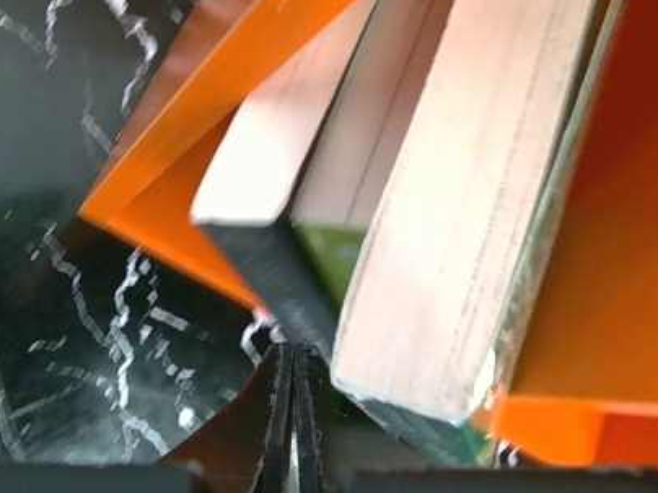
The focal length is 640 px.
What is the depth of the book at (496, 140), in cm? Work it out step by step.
Actual span ≈ 2.5 cm
Opposite edges: (414, 113), (553, 159)
Span in the image = sqrt((553 - 414)^2 + (159 - 113)^2) = 146 px
Distance from the camera = focal length * actual span / span in the image = 640 * 2.5 / 146 = 11.0 cm
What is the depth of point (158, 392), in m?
0.28
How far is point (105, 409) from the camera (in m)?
0.27
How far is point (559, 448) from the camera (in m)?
0.38
